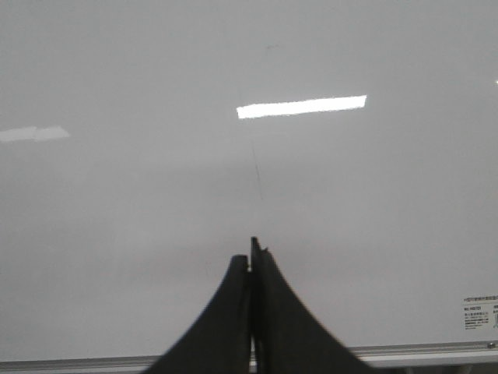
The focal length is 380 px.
| delta to the small printed label (gripper frame) | right by 18.0 centimetres / down by 13.7 centimetres / forward by 15.3 centimetres |
| L/R of the whiteboard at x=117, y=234 w.r.t. gripper | left |
| remaining gripper advance to the whiteboard | 18.2 centimetres |
